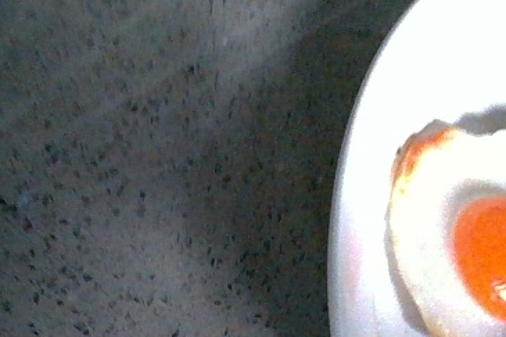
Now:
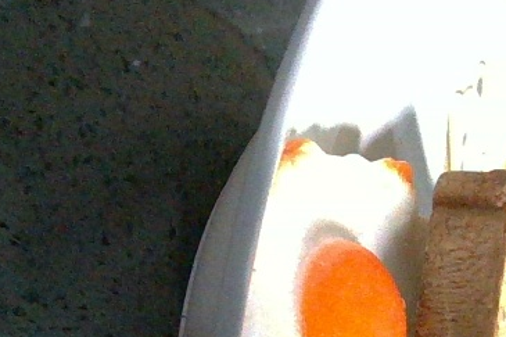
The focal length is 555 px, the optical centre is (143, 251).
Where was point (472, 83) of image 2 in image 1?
out of view
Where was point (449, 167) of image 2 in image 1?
out of view
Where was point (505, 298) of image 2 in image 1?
out of view
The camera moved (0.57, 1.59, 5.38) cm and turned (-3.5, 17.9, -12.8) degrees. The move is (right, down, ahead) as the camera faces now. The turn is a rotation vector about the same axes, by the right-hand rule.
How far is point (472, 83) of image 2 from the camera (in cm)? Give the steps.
Match in image 1: out of view, so can't triangulate
Depth by eye ≈ 20.4 cm
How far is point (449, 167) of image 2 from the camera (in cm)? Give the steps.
Match in image 1: out of view, so can't triangulate
Depth by eye ≈ 20.0 cm
